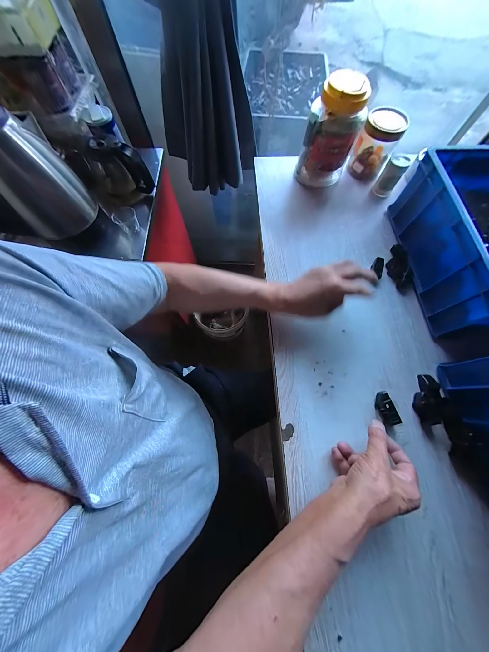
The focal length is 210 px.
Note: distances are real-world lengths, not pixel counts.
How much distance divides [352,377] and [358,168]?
513 mm

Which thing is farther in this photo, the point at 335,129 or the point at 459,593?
the point at 335,129

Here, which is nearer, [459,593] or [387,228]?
[459,593]

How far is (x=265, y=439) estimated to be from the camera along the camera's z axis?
0.965m

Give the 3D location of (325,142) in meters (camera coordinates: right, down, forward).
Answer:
(0.170, -0.383, 0.433)

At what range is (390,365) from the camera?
376mm

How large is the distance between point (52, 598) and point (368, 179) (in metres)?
0.818

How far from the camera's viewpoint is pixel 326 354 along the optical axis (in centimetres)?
37.7

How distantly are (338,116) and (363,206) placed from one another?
0.199 meters

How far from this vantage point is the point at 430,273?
0.392 meters

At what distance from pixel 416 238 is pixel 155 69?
0.875 metres

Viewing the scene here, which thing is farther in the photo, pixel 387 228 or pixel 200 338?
pixel 200 338

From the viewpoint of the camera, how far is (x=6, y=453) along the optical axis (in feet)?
0.436

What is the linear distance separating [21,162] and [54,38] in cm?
27.8

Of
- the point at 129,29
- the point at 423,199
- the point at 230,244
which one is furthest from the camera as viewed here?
the point at 230,244

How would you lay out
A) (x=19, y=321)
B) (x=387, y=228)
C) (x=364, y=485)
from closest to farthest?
1. (x=19, y=321)
2. (x=364, y=485)
3. (x=387, y=228)

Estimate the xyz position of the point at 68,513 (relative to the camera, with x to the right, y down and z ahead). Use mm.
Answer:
(-130, 139, 153)

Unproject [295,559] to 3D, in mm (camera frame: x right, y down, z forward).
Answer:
(53, 243, 216)

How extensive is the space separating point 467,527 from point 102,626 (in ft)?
1.501

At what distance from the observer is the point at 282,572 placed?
211mm

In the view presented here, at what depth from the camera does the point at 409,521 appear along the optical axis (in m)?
0.300

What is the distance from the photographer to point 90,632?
15.6cm

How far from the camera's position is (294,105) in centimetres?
93.7
